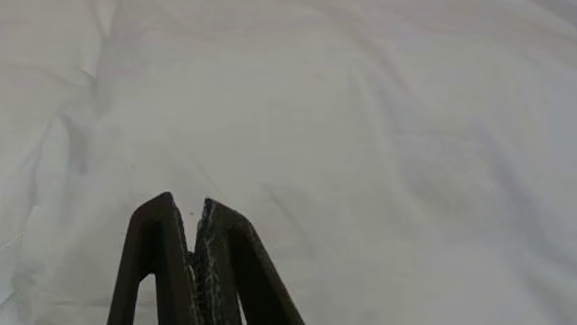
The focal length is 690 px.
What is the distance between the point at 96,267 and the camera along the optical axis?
1.057 feet

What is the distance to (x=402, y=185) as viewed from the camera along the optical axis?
1.215 feet

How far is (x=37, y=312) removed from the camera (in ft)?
1.03

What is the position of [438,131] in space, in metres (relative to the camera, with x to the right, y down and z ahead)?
(0.076, -0.015, 0.392)

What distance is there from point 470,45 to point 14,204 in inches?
11.46

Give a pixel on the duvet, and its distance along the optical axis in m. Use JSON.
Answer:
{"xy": [365, 132], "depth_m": 0.383}

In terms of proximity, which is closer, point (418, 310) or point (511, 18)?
point (418, 310)

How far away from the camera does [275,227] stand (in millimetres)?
340

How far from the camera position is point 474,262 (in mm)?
366

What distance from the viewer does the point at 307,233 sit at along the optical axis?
344mm

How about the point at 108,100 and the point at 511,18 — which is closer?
the point at 108,100

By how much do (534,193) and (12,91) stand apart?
13.43 inches

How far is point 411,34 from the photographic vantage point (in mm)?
468

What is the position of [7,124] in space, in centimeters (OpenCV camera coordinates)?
(-18.2, -2.7, 42.9)

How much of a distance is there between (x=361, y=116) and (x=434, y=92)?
4.8 cm

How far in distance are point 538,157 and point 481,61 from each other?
75 millimetres

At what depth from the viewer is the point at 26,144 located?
1.325ft
